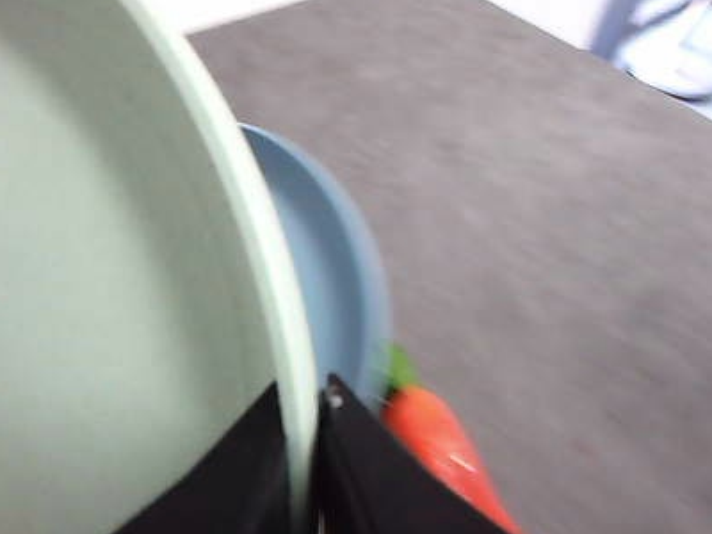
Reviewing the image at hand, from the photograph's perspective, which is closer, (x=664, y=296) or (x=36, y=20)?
(x=36, y=20)

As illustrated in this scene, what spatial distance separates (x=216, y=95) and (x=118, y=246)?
0.059m

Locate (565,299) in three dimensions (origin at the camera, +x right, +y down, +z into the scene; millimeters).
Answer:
(154, 24, 611)

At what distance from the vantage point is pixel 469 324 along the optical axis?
57.3cm

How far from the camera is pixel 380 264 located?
23.70 inches

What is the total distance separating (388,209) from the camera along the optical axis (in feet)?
2.131

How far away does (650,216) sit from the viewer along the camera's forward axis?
712 mm

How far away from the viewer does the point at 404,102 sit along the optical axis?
0.775 metres

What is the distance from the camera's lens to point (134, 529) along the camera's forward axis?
0.276 feet

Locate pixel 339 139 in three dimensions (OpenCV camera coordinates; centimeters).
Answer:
(-1.5, -11.2, 70.8)

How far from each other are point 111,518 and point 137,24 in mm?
105

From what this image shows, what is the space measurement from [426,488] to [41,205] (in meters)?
0.107

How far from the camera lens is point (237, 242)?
0.112 m

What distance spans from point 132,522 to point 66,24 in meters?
0.095

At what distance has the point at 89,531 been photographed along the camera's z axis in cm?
17.1

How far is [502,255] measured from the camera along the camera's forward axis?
636 millimetres

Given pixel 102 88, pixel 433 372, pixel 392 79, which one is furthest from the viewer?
pixel 392 79

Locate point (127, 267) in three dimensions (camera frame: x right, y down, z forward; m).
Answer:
(-0.045, 0.000, 0.156)

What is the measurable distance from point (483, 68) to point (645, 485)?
0.489 meters

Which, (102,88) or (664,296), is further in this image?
(664,296)

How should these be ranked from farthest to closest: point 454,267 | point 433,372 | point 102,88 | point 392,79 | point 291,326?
point 392,79
point 454,267
point 433,372
point 102,88
point 291,326

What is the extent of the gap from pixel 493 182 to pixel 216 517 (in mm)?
640

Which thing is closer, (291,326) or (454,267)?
(291,326)
